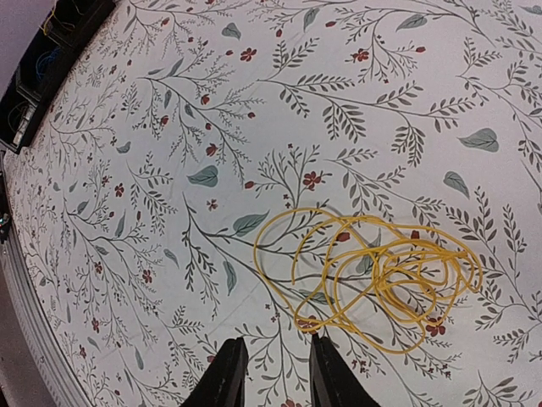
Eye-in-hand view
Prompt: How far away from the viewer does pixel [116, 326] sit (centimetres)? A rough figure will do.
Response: 27 cm.

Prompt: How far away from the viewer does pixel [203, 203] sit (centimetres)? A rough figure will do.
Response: 25 cm.

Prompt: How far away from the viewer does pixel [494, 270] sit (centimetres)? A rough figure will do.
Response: 15 cm.

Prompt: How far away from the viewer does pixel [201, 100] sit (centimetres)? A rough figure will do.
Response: 27 cm.

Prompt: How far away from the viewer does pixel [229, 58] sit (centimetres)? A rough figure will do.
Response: 26 cm.

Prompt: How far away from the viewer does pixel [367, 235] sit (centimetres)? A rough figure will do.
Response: 19 cm.

